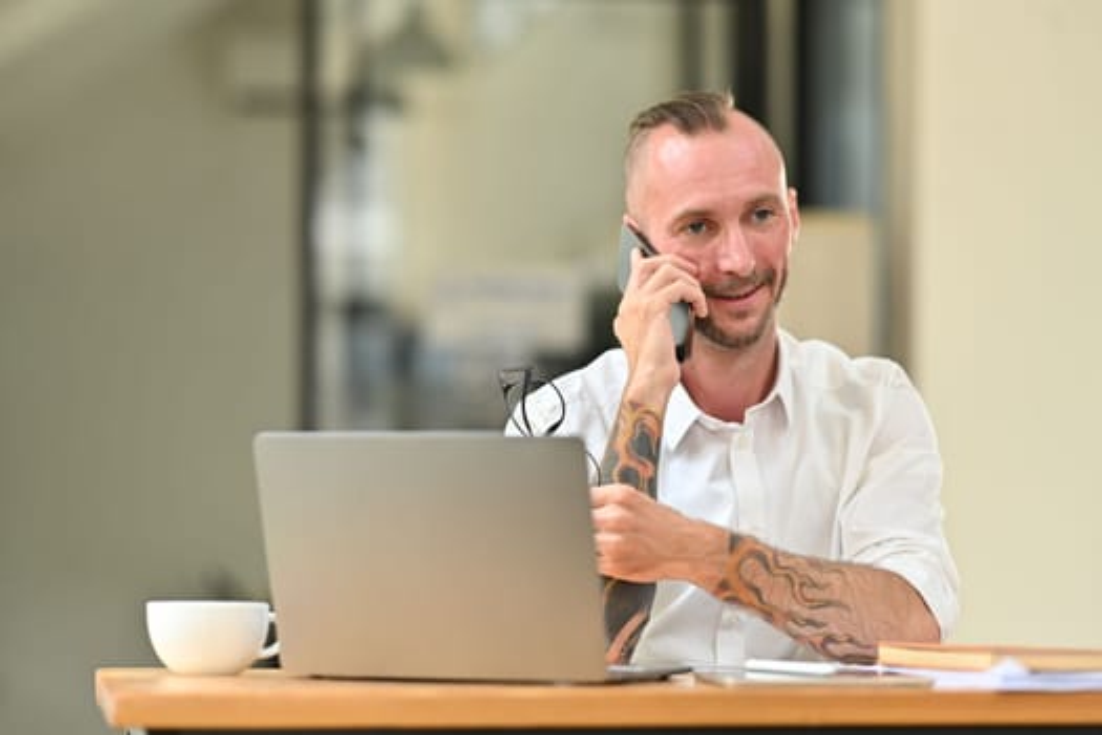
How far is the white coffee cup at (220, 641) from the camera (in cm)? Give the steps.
Edge pixels: (150, 643), (278, 643)
True size: about 10.1 cm
Size in the image = 278 - 150 = 128 px
Focal length: about 5130 px
Depth = focal length * true size / size in the image = 5130 * 10.1 / 128 = 404.8 cm
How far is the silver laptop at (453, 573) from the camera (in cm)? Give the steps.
Edge pixels: (264, 552), (595, 552)
True size: about 24.9 cm
Size in the image = 595 - 264 = 331 px
Depth = focal length * true size / size in the image = 5130 * 24.9 / 331 = 385.9 cm
